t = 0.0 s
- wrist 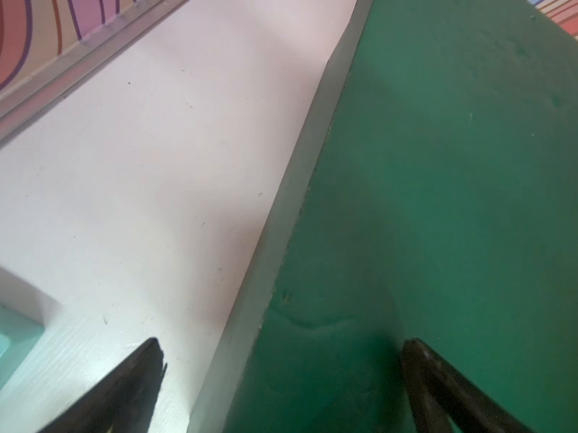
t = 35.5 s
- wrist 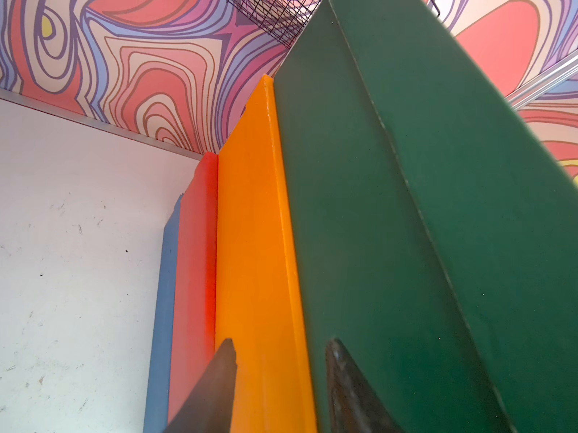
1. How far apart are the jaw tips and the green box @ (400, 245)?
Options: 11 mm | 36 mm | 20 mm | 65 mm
65 mm
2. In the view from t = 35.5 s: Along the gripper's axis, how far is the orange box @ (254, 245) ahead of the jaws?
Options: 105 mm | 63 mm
105 mm
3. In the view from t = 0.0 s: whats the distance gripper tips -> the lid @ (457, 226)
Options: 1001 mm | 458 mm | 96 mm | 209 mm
96 mm
